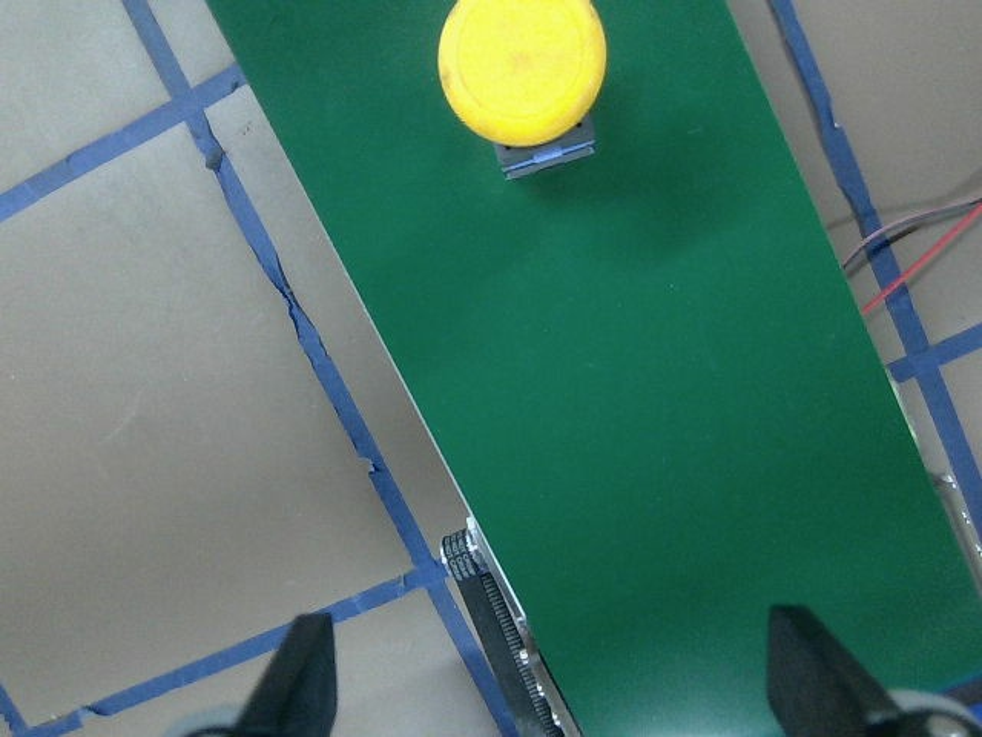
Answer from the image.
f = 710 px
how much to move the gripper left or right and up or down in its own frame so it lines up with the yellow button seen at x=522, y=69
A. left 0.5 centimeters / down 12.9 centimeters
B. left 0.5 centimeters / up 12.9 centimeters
B.

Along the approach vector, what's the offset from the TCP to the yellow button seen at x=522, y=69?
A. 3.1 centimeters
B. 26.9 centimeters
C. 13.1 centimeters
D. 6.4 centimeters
A.

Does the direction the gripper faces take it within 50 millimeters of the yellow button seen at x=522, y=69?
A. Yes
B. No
B.

